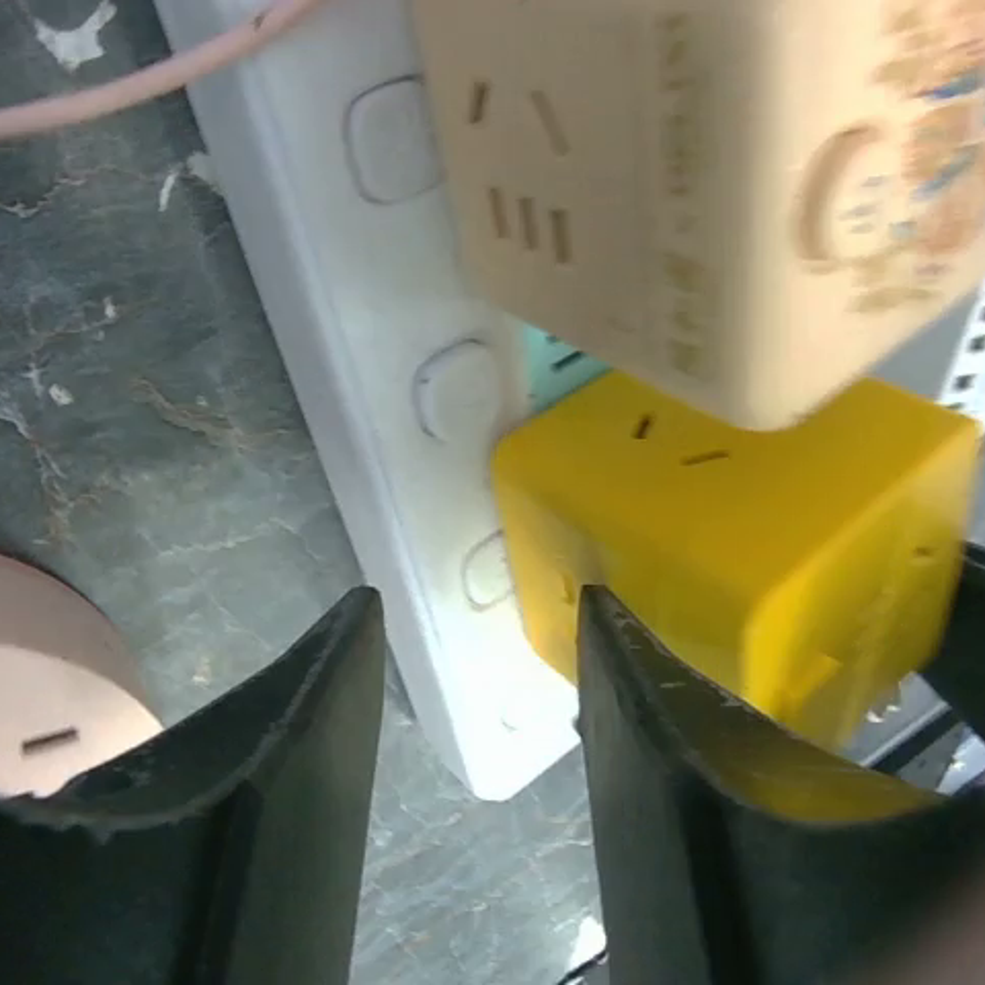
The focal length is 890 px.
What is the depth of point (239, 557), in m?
0.174
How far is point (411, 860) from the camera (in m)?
0.258
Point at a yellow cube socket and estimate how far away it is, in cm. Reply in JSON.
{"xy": [772, 538], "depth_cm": 13.0}
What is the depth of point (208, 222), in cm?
14.2
